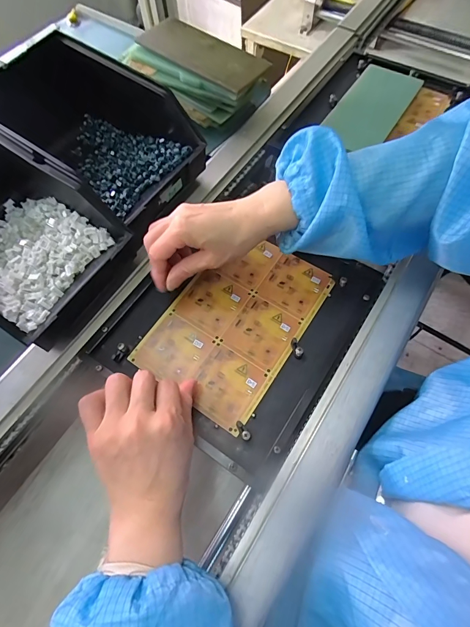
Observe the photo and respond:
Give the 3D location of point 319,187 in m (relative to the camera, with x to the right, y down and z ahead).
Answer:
(0.074, -0.110, 0.302)

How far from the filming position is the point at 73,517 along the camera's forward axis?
41.2cm

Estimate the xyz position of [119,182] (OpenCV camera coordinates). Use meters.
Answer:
(-0.141, -0.160, 0.420)

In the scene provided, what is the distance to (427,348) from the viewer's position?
114.7 cm

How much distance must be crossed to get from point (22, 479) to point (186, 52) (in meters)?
0.600

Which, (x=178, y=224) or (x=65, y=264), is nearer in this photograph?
(x=178, y=224)

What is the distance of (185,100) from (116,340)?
0.367 m

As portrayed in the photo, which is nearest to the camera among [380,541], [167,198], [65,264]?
[380,541]

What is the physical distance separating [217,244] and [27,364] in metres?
0.234

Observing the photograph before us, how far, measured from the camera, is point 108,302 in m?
0.400

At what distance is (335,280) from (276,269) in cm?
7.0

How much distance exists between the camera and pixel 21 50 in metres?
0.393

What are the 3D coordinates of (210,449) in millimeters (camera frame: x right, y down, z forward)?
(-23, 129, 328)

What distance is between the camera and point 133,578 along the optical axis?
0.238m

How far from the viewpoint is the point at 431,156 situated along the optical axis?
0.928 ft

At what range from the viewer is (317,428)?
333 millimetres

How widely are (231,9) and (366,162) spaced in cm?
107.0

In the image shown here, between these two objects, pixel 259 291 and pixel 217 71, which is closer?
pixel 259 291

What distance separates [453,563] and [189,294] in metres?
0.318

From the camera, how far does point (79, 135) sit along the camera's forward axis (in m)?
0.500

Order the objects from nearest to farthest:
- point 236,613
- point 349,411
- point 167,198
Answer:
point 236,613, point 349,411, point 167,198

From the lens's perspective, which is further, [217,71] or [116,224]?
[217,71]

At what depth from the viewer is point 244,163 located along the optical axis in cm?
49.4
